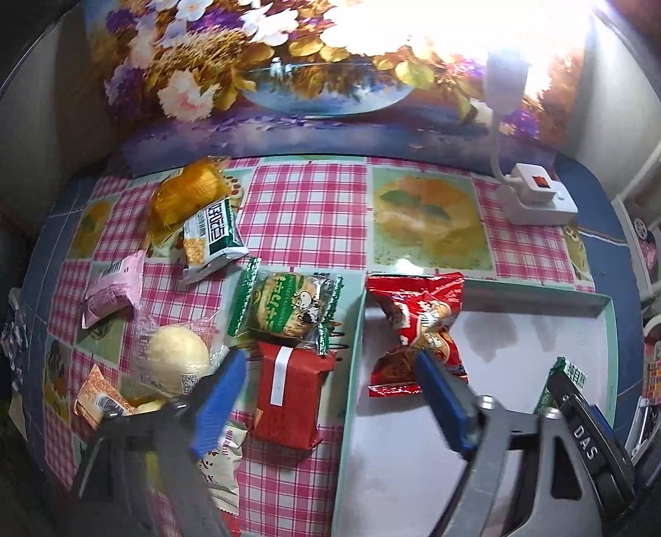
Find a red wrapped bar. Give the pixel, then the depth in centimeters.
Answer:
(289,397), 15.4 centimeters

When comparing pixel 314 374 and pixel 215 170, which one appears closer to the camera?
pixel 314 374

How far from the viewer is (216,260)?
0.195 meters

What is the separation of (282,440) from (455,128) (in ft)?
1.040

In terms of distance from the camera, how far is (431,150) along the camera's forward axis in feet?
0.763

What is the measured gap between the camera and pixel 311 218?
0.754ft

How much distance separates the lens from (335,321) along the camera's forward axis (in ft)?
0.643

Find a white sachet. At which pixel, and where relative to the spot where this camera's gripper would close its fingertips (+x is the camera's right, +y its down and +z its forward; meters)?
(219, 467), offset (-0.080, 0.100, 0.006)

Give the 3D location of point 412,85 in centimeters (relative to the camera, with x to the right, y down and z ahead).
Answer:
(7.9, -18.9, 17.8)

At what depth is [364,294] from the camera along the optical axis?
16.9 centimetres

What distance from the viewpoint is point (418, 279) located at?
16.4 centimetres

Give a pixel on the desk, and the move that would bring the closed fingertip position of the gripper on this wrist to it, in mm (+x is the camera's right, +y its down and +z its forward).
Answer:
[306, 207], offset (-22, -108, 104)

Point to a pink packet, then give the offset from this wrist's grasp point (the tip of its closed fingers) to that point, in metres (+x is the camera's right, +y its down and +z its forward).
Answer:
[114, 285], offset (-0.214, -0.033, 0.054)

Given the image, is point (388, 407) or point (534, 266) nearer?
point (388, 407)

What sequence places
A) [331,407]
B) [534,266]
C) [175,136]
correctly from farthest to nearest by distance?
[175,136] → [534,266] → [331,407]

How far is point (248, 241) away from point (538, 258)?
0.972 feet

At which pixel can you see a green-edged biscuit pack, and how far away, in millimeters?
(289, 310), 180 millimeters

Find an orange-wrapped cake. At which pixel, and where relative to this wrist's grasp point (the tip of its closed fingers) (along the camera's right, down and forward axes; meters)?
(190, 192), offset (-0.139, -0.126, 0.086)

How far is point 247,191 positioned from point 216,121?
100 millimetres

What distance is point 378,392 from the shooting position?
15.6cm

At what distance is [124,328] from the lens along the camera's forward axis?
0.206 m

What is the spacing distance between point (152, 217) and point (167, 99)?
14.8cm

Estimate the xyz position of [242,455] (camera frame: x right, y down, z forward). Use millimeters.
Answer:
(-70, 138, 161)
